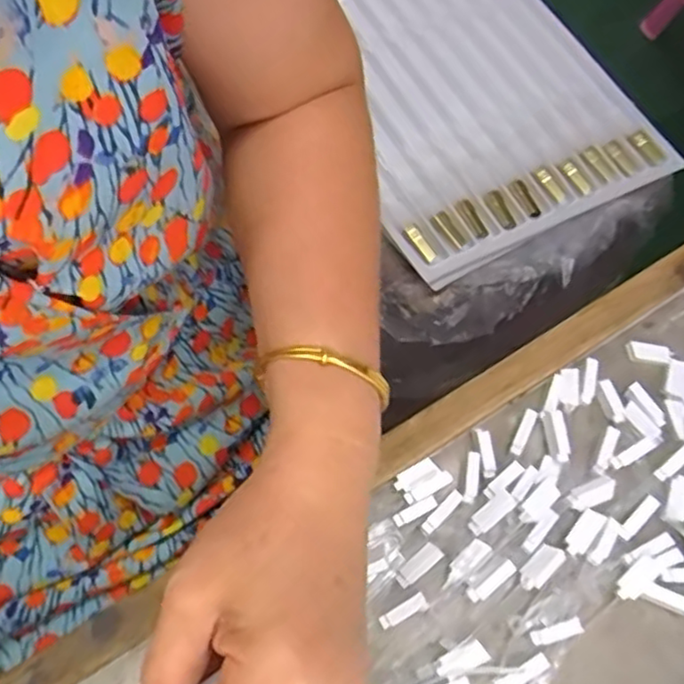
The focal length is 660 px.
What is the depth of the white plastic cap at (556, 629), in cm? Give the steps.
Endpoints: (532, 642), (581, 625)
Actual size: about 2.4 cm
Size in the image = sqrt((581 - 532)^2 + (642 - 625)^2) = 52 px
Distance = focal length * actual size / size in the image = 660 * 2.4 / 52 = 30.5 cm
